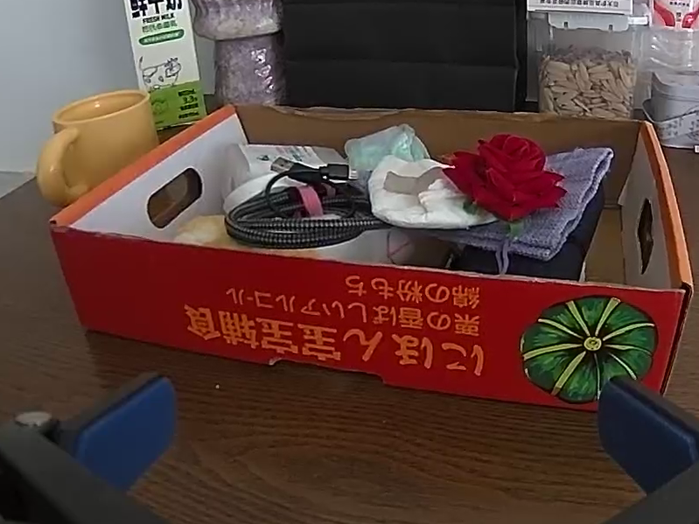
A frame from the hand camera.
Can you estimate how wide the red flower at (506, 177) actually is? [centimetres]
4.6 cm.
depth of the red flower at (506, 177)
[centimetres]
31.7 cm.
